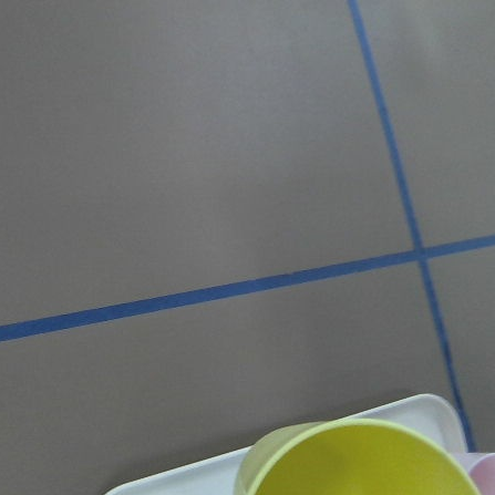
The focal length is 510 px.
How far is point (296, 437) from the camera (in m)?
0.191
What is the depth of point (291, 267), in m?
0.453
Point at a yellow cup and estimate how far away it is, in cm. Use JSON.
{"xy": [343, 475], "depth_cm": 23.2}
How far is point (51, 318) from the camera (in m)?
0.366
